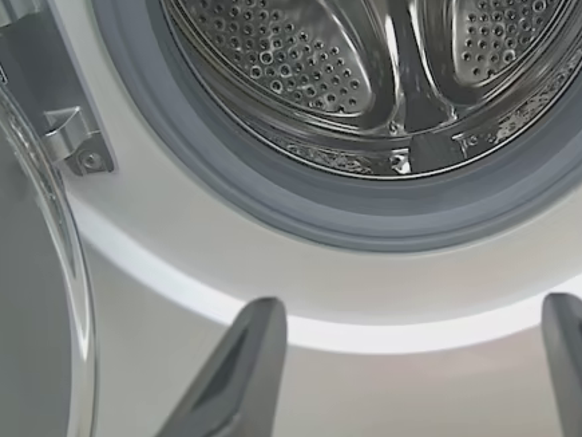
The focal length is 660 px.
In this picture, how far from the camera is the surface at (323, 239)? It's roughly 17.4 inches from the lens.
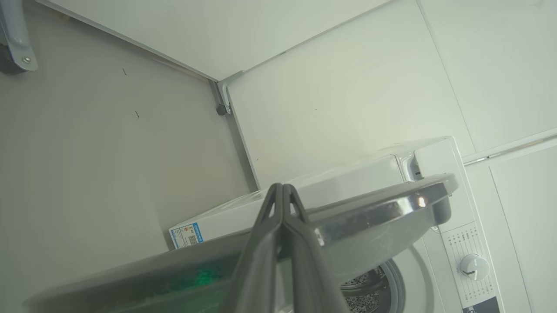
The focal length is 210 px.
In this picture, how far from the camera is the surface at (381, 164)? It's roughly 10.6 inches from the lens.
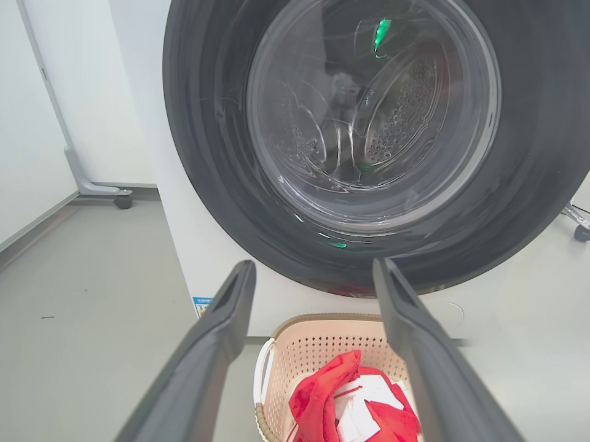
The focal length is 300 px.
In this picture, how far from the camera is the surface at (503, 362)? It's roughly 23.0 inches from the lens.
